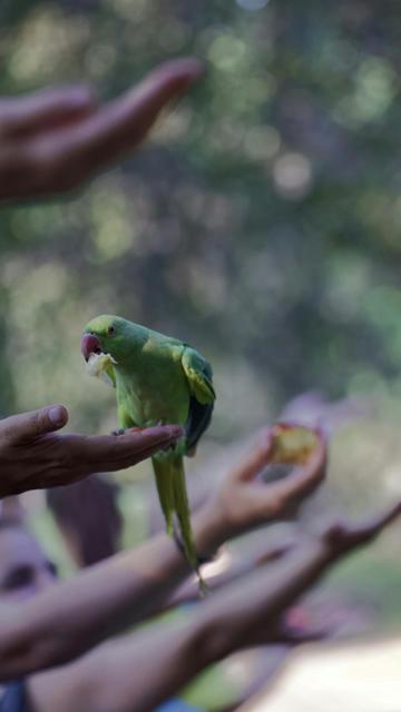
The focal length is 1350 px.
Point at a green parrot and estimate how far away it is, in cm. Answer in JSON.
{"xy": [155, 401], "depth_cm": 141.8}
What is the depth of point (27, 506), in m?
2.124
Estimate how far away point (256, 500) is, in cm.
203.8
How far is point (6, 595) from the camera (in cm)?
201.7
